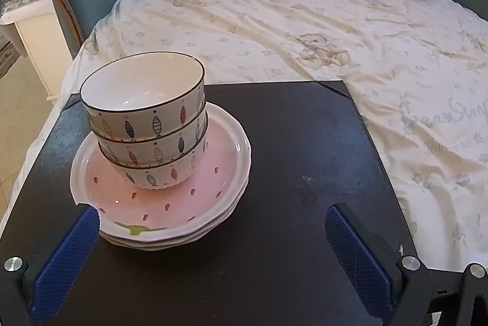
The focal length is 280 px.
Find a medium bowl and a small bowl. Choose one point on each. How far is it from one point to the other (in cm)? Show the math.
Medium bowl: pixel (149, 153), depth ≈ 22.1 cm
Small bowl: pixel (171, 173), depth ≈ 24.4 cm
Difference across the image ≈ 2.5 cm
Depth difference = 24.4 - 22.1 = 2.3 cm
Straight-line distance = sqrt(difference across the image^2 + depth difference^2) = sqrt(2.5^2 + 2.3^2) = 3.4 cm
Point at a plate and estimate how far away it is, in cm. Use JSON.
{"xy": [132, 213], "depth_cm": 26.4}
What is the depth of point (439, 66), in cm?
42.1
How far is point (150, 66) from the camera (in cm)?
27.8
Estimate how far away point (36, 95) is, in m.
1.37
